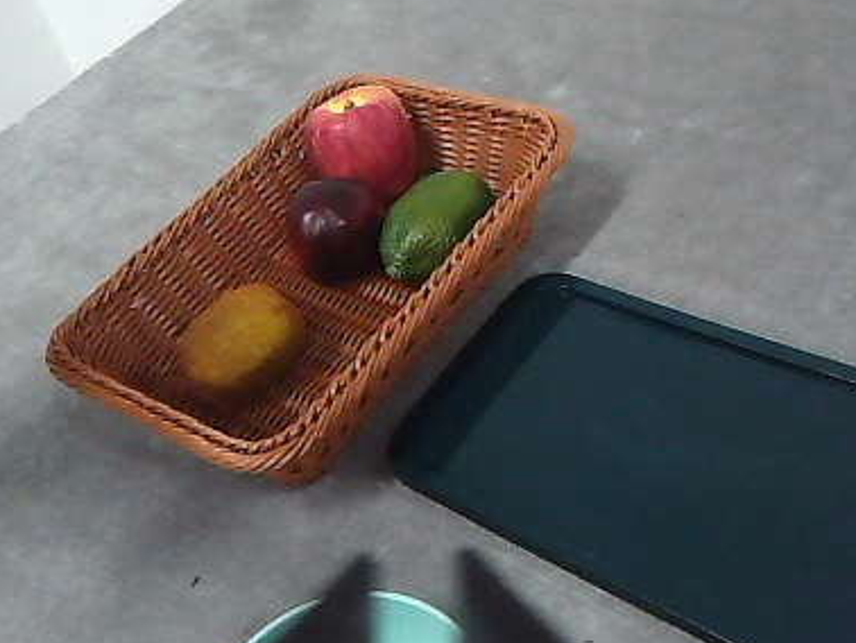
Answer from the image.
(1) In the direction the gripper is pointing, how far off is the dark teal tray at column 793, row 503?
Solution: Approx. 301 mm.
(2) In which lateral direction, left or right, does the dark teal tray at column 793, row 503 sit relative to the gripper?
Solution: Right.
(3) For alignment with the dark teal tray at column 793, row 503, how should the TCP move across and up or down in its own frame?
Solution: Right: 172 mm, then down: 164 mm.
